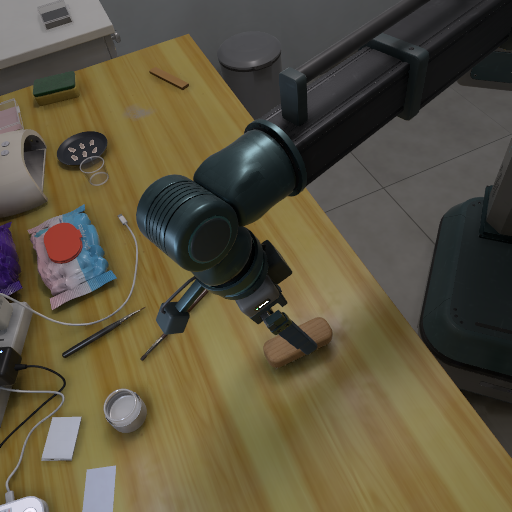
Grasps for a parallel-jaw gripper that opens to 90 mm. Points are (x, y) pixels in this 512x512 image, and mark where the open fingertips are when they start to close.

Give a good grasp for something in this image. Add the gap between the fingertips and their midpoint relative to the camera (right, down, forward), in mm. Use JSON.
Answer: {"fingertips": [[106, 433], [146, 394]], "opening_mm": 67, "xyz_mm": [-167, 204, 628]}

